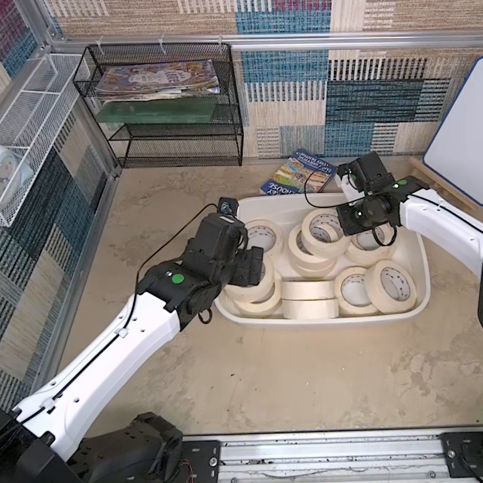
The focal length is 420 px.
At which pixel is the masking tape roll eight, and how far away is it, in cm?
(292, 308), 85.2 cm
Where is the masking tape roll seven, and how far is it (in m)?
(307, 289), 0.873 m
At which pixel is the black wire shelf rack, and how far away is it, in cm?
(161, 107), 103.1 cm
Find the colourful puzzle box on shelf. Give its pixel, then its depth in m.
(123, 80), 0.860 m
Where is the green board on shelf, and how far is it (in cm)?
(201, 108), 104.0 cm
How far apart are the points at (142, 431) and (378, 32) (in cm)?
91.7
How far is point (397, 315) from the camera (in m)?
0.864
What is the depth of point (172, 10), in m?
0.918
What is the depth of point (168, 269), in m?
0.556
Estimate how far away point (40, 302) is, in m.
0.912
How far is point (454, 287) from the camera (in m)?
0.969
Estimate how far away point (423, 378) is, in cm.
84.1
